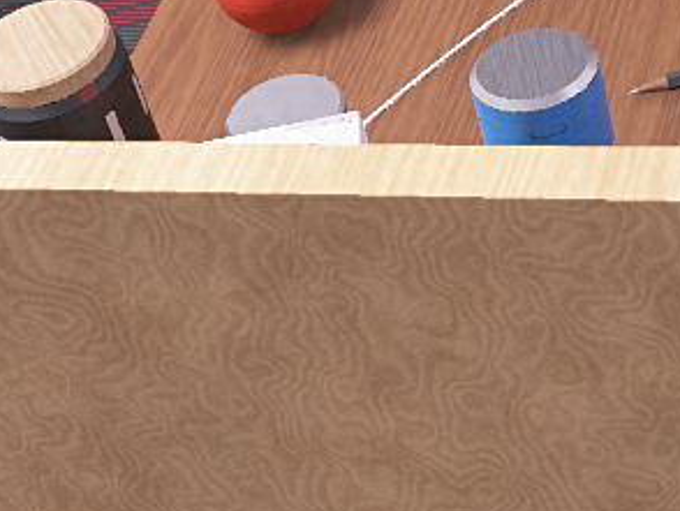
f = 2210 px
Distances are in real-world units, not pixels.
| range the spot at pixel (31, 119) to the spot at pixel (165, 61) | 25 centimetres |
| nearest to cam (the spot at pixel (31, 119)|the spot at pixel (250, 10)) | the spot at pixel (31, 119) |
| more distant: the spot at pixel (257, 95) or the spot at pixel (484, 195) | the spot at pixel (257, 95) |
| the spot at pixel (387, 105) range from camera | 132 centimetres |
